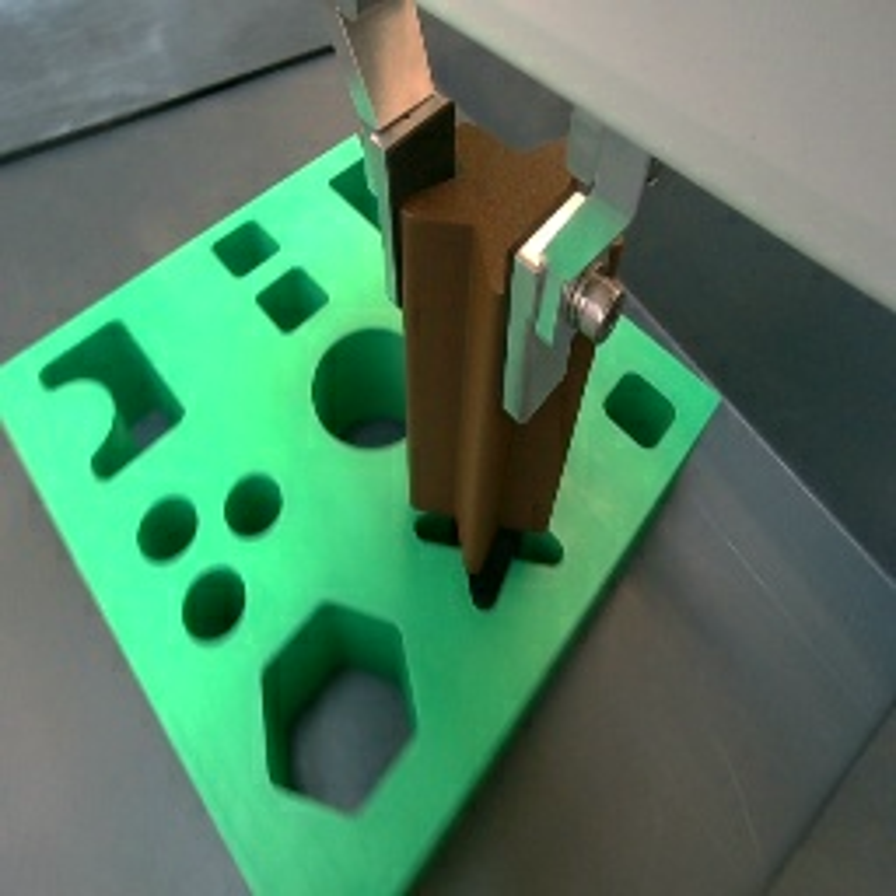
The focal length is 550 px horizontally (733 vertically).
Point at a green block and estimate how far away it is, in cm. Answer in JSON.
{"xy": [183, 435], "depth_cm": 22.5}
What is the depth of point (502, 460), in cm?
16.3
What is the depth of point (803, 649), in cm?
24.8
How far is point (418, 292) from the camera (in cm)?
14.3
